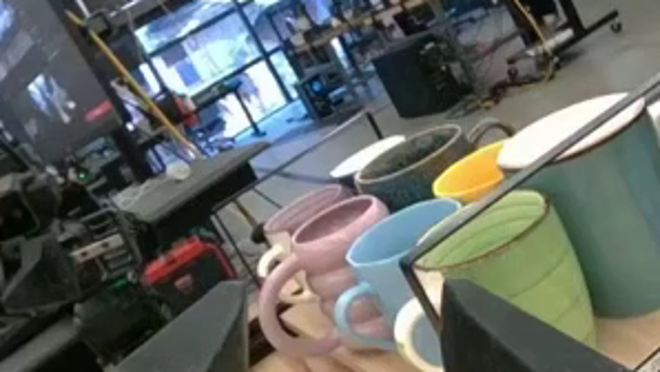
What is the depth value of the spot at pixel (63, 60) (inches)?
~43.9in
If I'm looking through this camera, how far away is the spot at pixel (481, 202) (inches)?
~14.8in
What's the depth of the spot at pixel (410, 23) in this frame (inches)?
~194.3in
Range to the spot at pixel (193, 209) (inches)?
~48.6in
